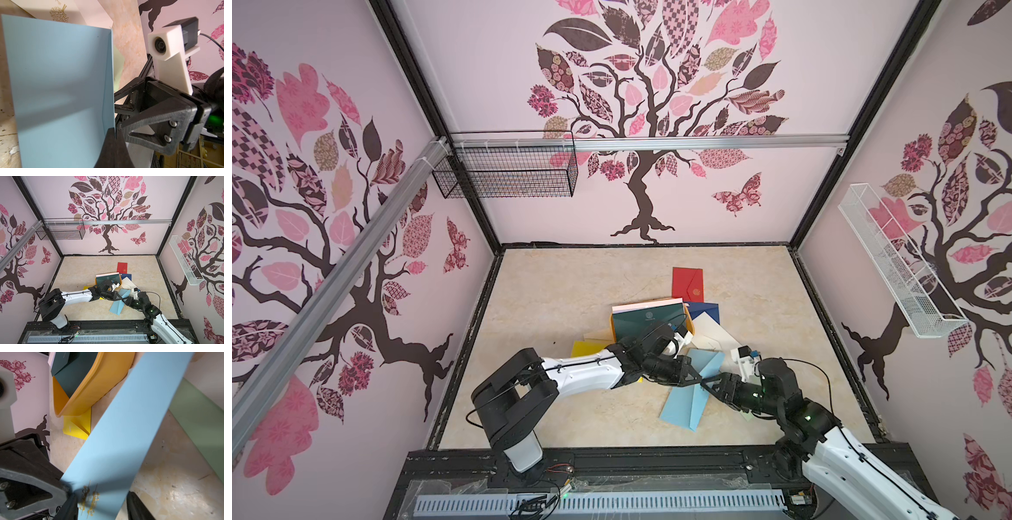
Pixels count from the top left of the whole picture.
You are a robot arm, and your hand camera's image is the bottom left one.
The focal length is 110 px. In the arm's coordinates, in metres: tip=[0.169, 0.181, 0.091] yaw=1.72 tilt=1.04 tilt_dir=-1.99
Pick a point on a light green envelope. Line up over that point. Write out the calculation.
Light green envelope: at (209, 425)
Where the gripper would land: (103, 498)
Offset right in the image ≈ 0.055 m
Offset up in the image ≈ 0.062 m
Image right, in the arm's axes = (cos(yaw), sin(yaw)) = (cos(1.72), sin(1.72)) = (-0.149, 0.989)
Image up, in the arm's axes = (-sin(yaw), cos(yaw)) = (-0.989, -0.149)
Move = offset right × image right + offset up × image up = 0.055 × (-0.149, 0.989) + 0.062 × (-0.989, -0.149) = (-0.070, 0.045) m
New position = tip + move = (0.169, 0.181) + (-0.070, 0.045) = (0.099, 0.226) m
Length of the move = √((-0.070)² + 0.045²) = 0.083 m
Lined up already (within 0.02 m)? 0.083 ≥ 0.02, so no
